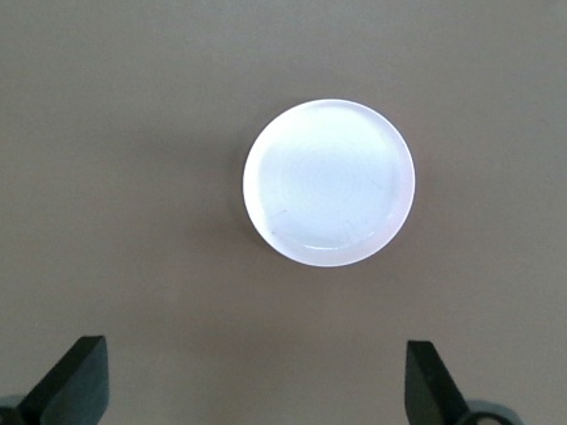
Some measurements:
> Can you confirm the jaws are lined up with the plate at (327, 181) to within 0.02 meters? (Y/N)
N.
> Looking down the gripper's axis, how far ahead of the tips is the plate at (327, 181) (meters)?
That'd be 0.403 meters.
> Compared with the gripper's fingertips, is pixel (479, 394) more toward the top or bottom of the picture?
Pixel (479, 394) is nearer the bottom of the picture than the gripper's fingertips.
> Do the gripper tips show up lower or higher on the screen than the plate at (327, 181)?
The gripper tips are lower in the frame.
